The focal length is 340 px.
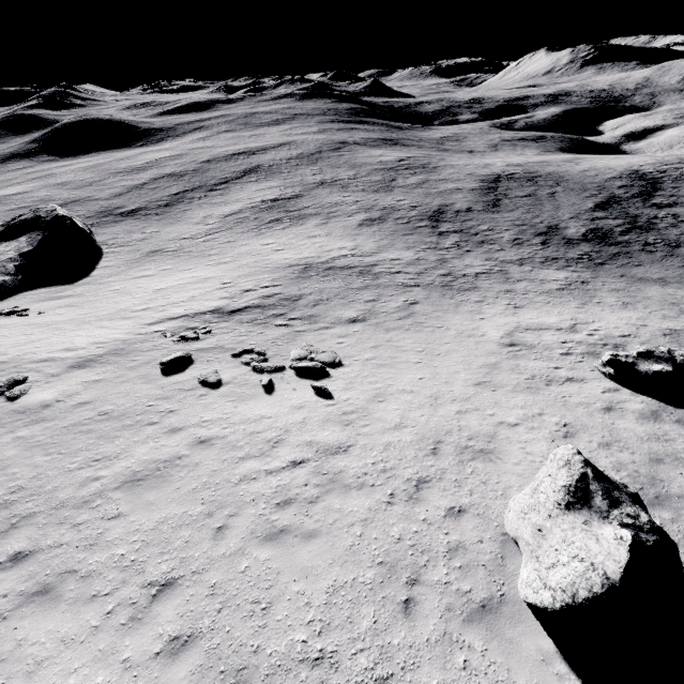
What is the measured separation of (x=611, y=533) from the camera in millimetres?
5314

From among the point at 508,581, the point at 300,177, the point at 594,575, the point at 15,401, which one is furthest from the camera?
the point at 300,177

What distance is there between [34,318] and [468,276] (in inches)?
1140

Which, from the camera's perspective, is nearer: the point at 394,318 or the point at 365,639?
the point at 365,639

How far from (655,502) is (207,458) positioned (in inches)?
452

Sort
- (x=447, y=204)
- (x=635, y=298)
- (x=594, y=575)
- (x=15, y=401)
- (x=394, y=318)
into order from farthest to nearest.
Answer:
1. (x=447, y=204)
2. (x=635, y=298)
3. (x=394, y=318)
4. (x=15, y=401)
5. (x=594, y=575)

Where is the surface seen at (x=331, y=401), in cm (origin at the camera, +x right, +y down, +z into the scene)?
(-38, 210, 1205)

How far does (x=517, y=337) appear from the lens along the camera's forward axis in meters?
17.7

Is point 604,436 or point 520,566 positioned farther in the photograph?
point 604,436

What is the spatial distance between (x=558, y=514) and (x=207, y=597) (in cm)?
646

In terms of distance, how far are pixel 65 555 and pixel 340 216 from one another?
39.1 m

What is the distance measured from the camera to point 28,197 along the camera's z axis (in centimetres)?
6476

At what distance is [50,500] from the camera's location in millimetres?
8220

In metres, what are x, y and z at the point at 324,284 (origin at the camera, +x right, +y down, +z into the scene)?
(-1.19, -4.02, 23.71)

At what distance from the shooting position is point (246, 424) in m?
10.8

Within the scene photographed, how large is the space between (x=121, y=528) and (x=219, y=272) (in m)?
22.6

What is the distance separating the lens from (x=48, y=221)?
36260mm

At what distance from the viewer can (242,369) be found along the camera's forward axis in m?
14.2

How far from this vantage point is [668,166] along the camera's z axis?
49.1 m

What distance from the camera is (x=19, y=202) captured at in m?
61.5

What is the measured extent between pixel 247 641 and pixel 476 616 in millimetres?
3967

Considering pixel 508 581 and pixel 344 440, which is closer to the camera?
pixel 508 581

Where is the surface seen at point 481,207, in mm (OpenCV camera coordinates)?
(16592, -16122, 40819)
